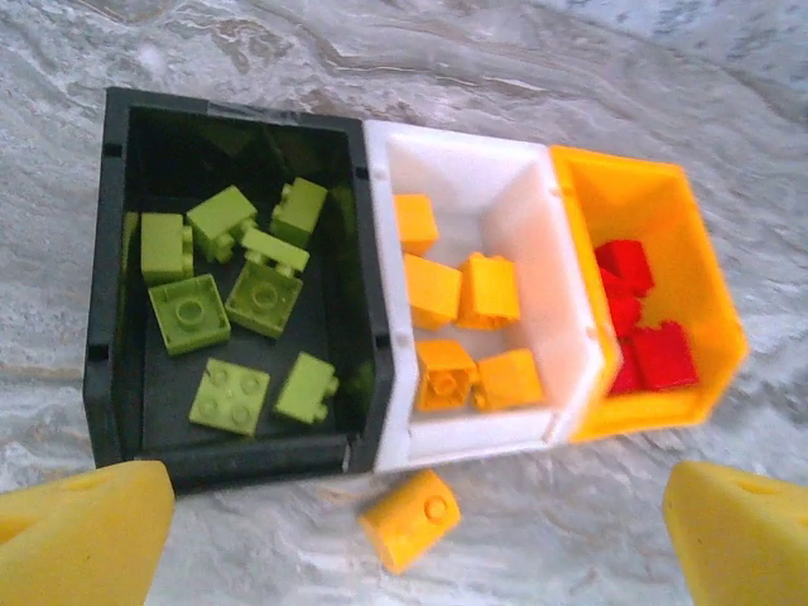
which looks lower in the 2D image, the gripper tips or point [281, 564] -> point [281, 564]
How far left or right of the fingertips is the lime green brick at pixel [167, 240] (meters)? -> left by 0.127
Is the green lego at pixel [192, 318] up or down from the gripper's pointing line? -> down
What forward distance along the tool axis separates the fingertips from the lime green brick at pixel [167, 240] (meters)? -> 0.169
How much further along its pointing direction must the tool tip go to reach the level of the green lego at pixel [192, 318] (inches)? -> 6.1
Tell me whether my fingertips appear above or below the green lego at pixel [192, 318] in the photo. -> below
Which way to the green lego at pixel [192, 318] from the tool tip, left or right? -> left
